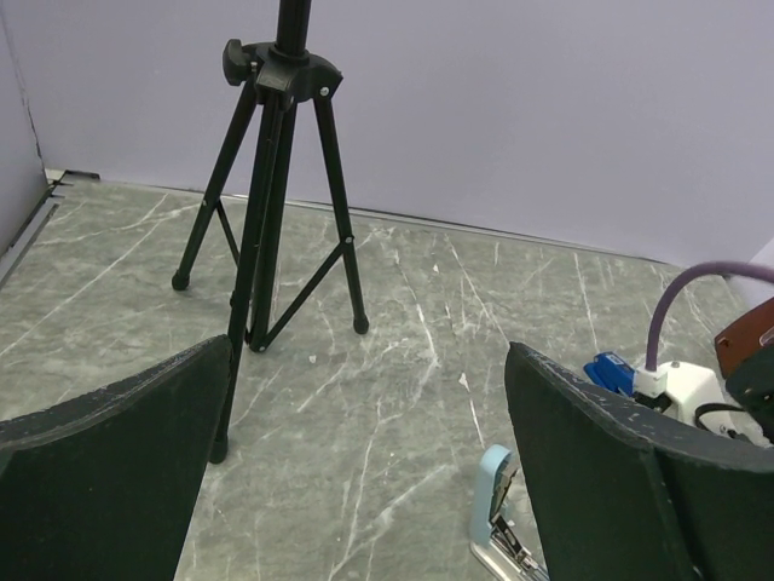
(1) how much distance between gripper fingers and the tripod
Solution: ~215 millimetres
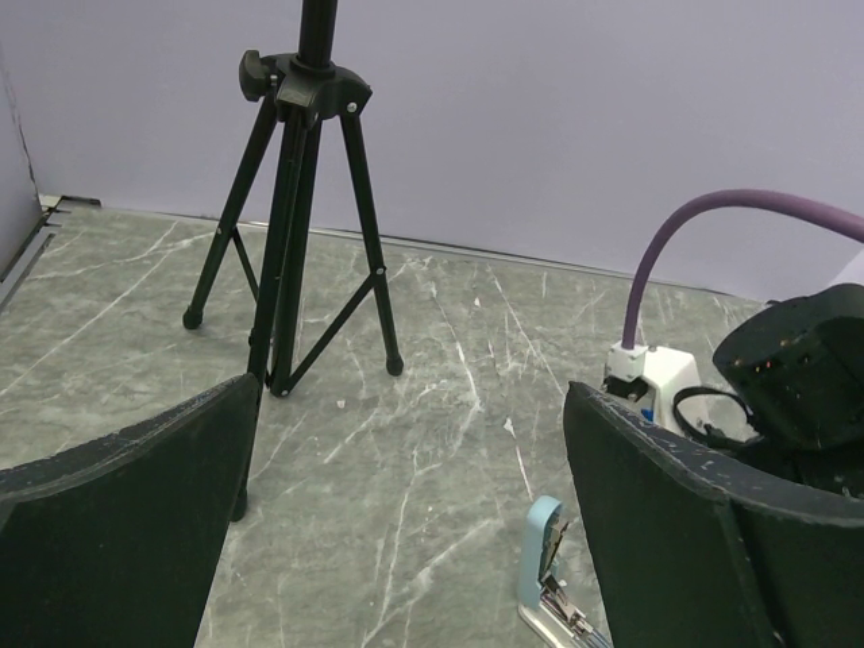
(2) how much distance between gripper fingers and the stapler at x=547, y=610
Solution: ~362 millimetres
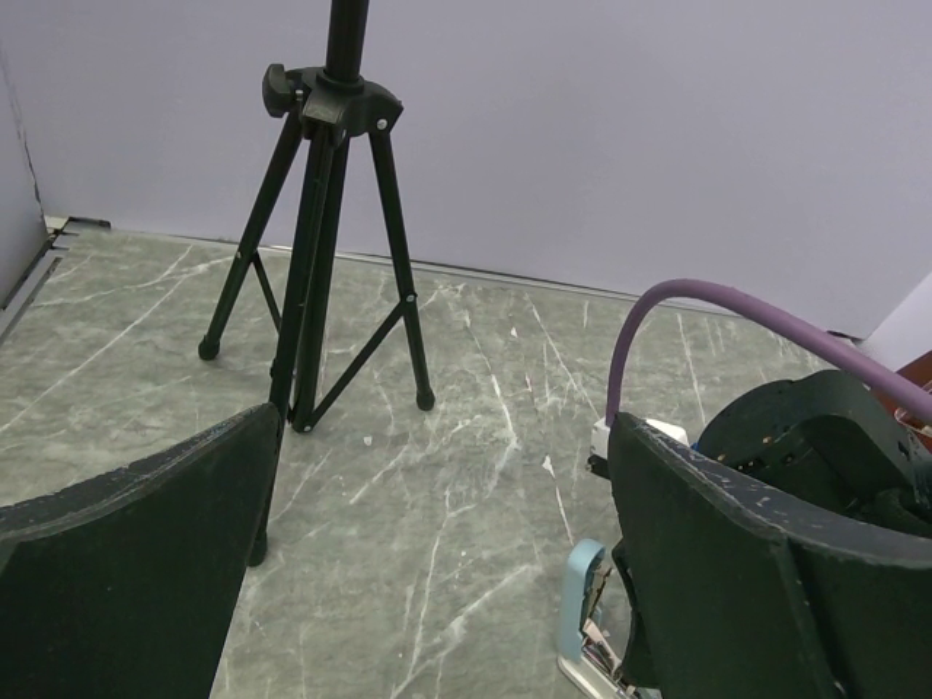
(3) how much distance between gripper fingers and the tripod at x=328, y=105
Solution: ~220 millimetres
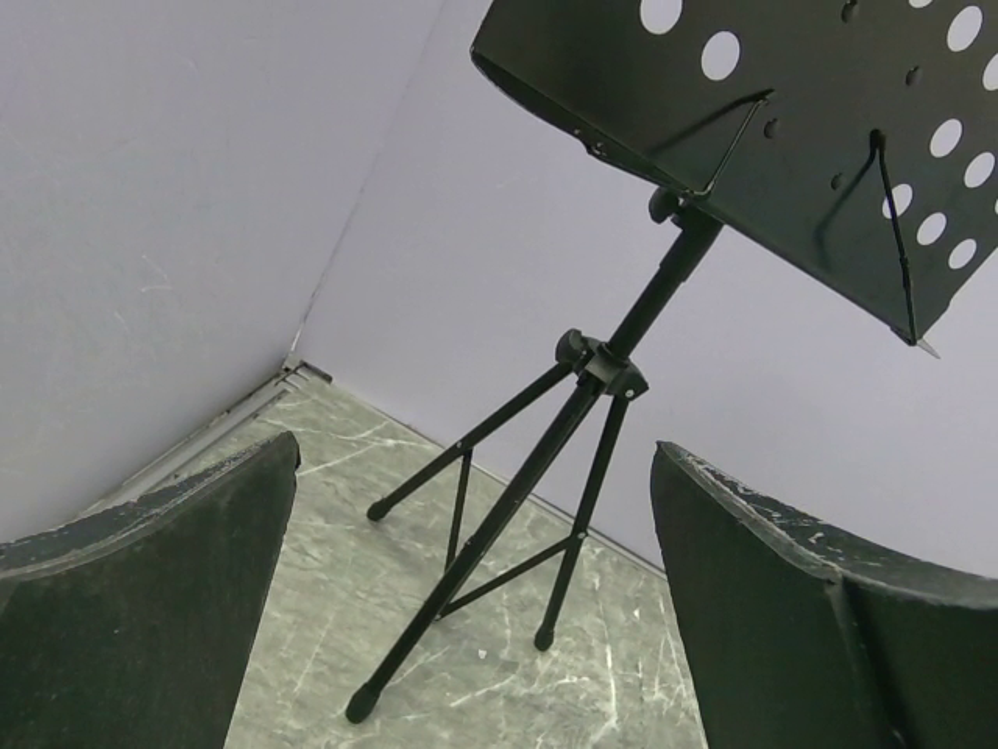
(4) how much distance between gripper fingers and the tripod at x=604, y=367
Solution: ~296 millimetres
